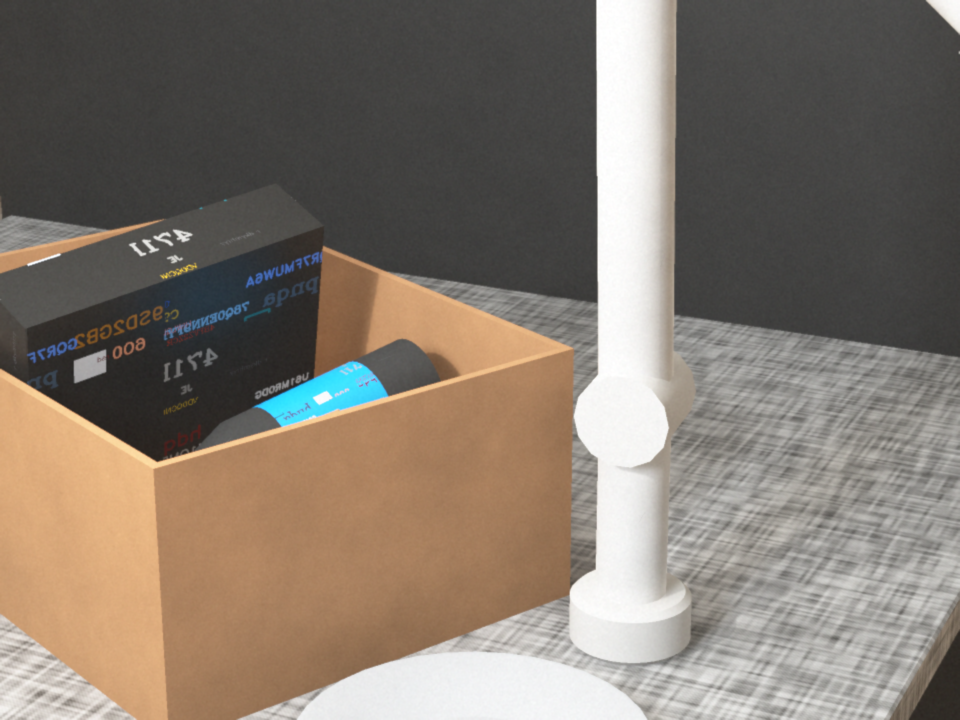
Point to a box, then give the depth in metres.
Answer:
(171, 320), 1.344 metres

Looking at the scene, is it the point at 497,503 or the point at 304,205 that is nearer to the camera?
the point at 497,503

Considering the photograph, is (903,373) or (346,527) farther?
(903,373)

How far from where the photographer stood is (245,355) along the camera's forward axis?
140.5 centimetres

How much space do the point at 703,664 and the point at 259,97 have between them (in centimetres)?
90.5

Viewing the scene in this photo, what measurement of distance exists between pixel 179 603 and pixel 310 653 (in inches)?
4.13

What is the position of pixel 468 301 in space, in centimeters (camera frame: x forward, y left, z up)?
(194.0, 1.0, 5.3)

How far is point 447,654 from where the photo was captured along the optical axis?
126.6 cm

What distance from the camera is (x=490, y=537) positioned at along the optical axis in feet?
4.364

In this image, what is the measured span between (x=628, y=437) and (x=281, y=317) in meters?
0.276

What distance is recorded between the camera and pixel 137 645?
121.8 centimetres

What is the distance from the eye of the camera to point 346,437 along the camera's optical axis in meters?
1.235

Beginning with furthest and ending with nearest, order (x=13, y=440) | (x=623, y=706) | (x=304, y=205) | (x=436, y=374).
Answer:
(x=304, y=205) > (x=436, y=374) > (x=13, y=440) > (x=623, y=706)

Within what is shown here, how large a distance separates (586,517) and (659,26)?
0.436 metres

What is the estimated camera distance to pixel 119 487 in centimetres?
119.2

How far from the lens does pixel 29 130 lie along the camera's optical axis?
2150 mm

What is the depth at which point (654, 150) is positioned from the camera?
120.4 cm

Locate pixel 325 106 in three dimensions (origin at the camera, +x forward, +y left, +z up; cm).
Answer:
(199.2, 14.3, 23.5)
